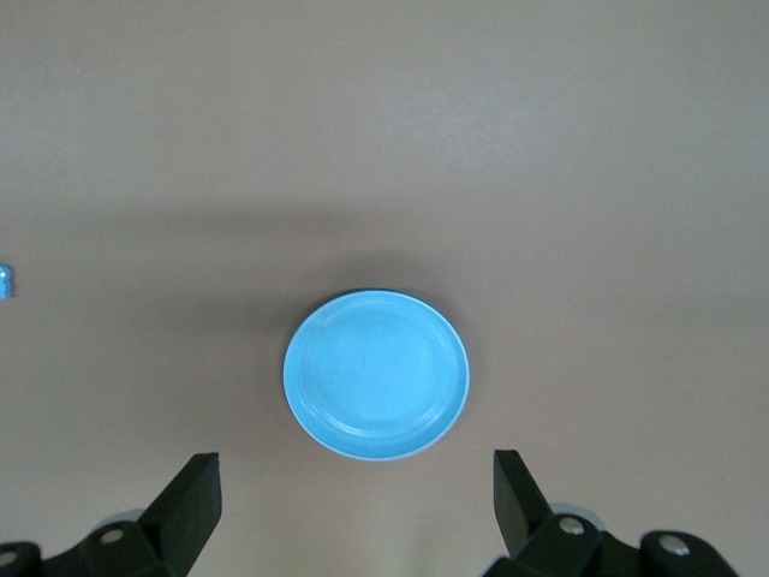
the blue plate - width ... 19.7 centimeters
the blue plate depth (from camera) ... 51.2 centimeters
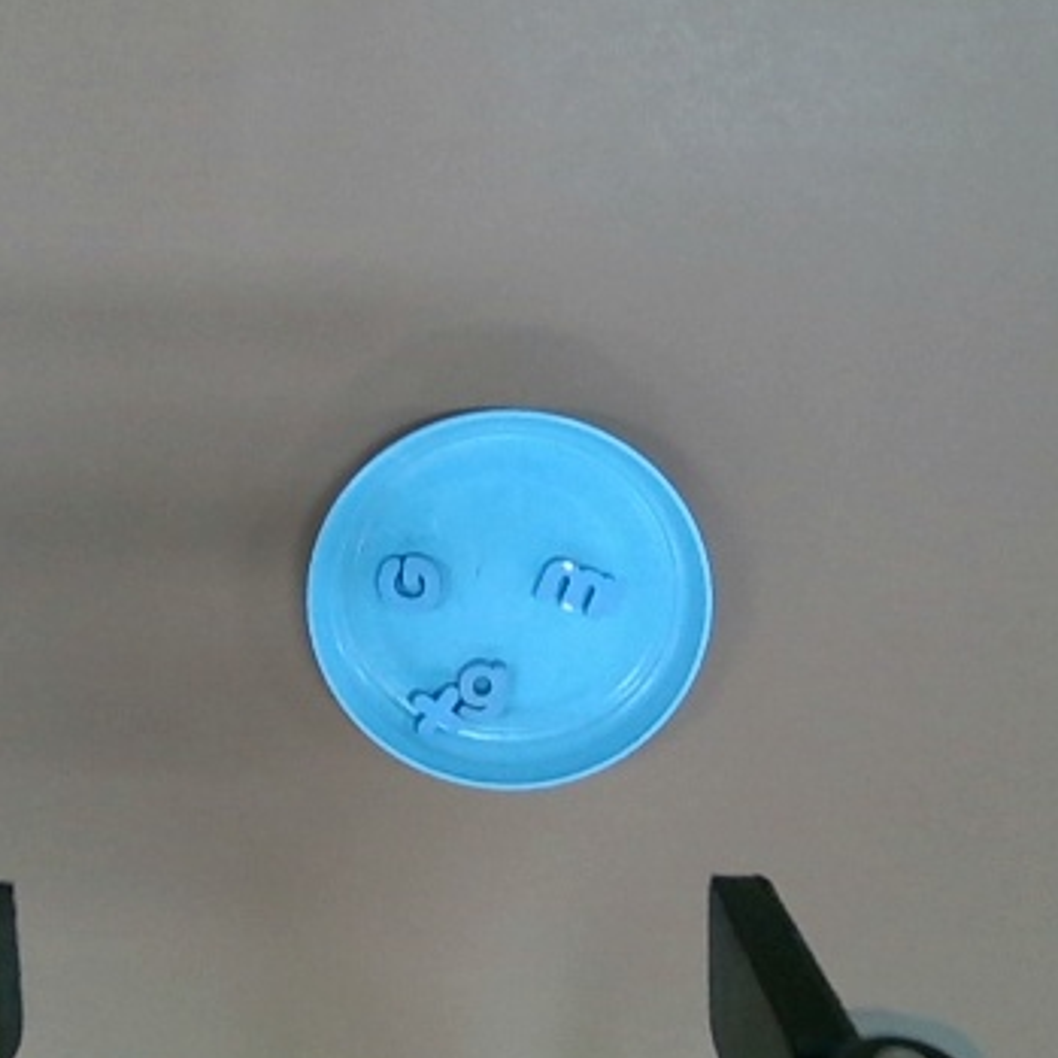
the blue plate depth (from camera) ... 58.9 centimeters
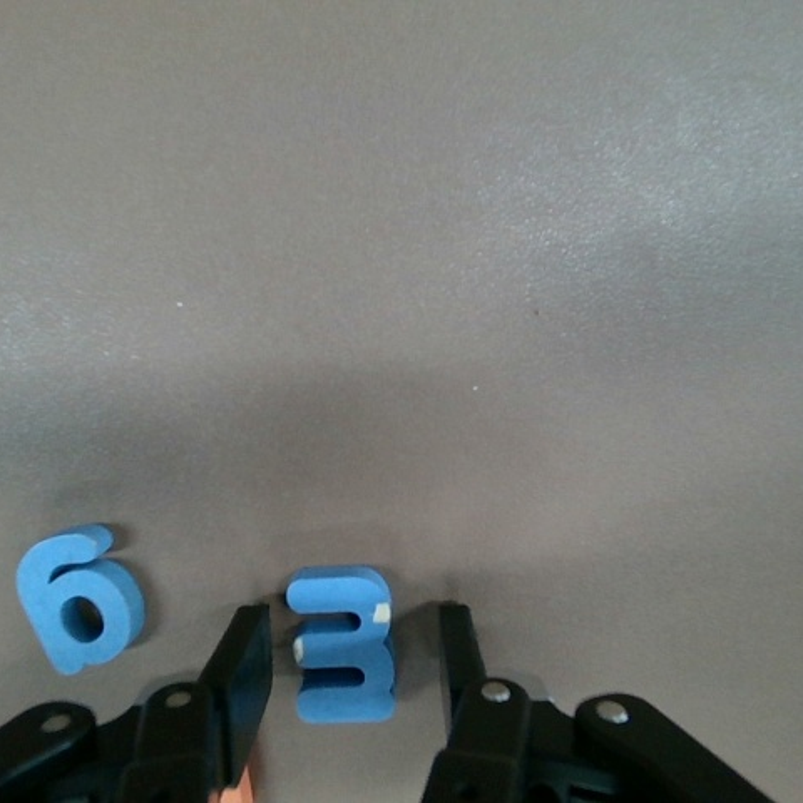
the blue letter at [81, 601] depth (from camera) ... 15.8 centimeters
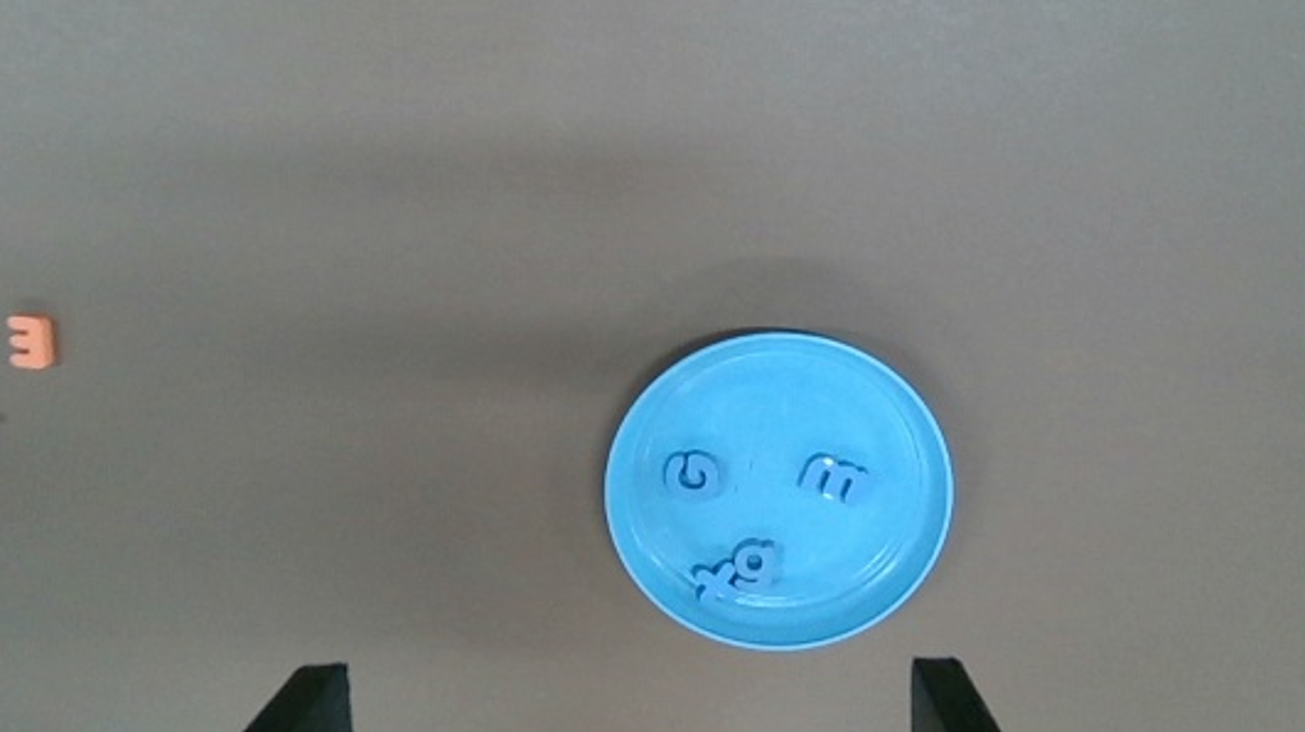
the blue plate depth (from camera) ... 55.8 centimeters
